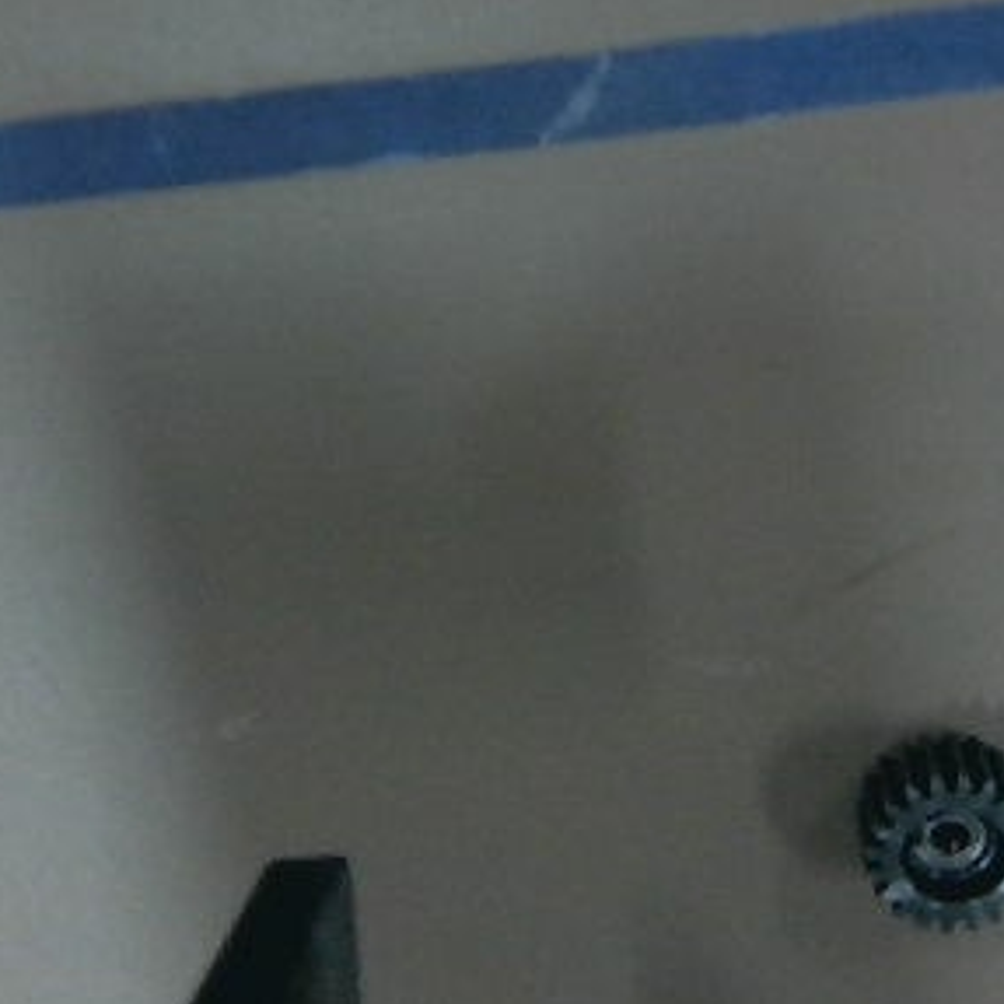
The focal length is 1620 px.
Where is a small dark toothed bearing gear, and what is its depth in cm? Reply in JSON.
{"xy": [949, 820], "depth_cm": 19.9}
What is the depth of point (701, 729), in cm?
20.4
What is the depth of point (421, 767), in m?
0.20
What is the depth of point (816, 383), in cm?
19.3
